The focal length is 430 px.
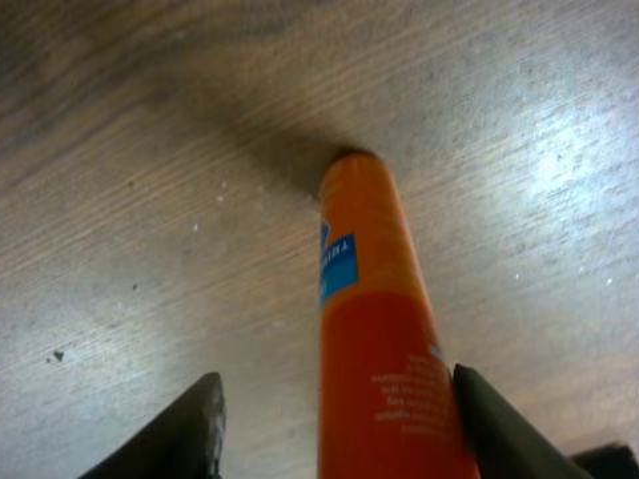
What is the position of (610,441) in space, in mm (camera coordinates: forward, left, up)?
(274, -187, -130)

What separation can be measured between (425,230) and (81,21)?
0.455 feet

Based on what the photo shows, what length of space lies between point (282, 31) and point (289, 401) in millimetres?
184

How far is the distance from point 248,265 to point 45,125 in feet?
0.288

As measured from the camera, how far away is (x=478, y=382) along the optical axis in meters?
0.085

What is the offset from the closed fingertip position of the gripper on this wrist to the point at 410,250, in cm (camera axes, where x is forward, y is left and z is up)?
(1.8, -2.4, 3.2)

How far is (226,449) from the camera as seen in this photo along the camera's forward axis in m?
0.259

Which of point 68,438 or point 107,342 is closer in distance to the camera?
point 107,342

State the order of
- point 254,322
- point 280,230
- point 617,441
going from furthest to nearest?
point 617,441 → point 254,322 → point 280,230

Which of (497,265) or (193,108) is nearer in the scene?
(193,108)

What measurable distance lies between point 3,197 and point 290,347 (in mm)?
135

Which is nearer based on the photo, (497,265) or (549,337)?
(497,265)

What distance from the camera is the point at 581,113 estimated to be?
0.151 m

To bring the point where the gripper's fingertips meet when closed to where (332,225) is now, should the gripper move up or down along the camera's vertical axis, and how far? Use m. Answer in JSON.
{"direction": "up", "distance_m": 0.038}

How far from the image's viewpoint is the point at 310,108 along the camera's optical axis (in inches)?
5.75

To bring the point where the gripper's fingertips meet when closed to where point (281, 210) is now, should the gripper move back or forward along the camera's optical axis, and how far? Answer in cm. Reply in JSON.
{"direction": "forward", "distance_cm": 7.3}

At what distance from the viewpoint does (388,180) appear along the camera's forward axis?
0.147 metres

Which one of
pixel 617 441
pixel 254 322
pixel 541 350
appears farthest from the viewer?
pixel 617 441

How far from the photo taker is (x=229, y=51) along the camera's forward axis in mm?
135

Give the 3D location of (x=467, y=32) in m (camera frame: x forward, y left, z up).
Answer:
(0.135, -0.047, 0.065)

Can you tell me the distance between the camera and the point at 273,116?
147 millimetres

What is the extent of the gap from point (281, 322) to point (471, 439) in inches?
5.16

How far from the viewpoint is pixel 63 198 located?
0.527 feet

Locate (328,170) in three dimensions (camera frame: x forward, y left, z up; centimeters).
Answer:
(15.7, -0.3, 2.5)

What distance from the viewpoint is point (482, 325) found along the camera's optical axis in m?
0.209

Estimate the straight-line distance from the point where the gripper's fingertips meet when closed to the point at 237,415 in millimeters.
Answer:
165

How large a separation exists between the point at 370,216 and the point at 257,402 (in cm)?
15.6
